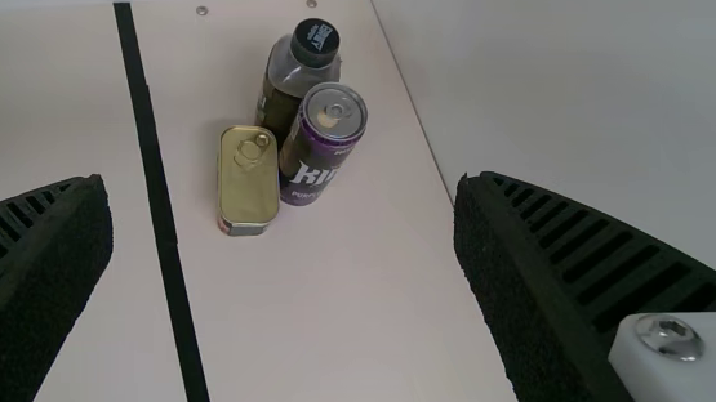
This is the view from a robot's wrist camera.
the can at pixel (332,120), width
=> 50 millimeters
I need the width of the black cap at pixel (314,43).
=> 38 millimeters
